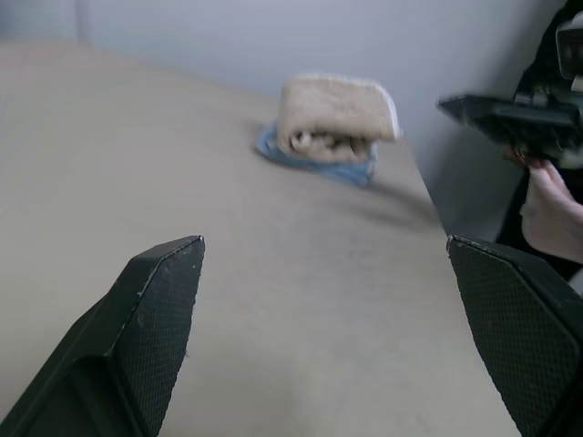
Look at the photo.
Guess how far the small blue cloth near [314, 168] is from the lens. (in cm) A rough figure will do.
Roughly 46 centimetres

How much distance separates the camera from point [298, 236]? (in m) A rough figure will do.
Roughly 0.31 metres

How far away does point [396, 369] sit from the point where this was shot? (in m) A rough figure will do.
Roughly 0.21 metres

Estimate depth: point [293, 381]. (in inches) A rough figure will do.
Roughly 7 inches

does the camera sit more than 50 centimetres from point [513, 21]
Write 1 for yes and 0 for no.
1

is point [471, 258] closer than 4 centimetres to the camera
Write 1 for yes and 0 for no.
0

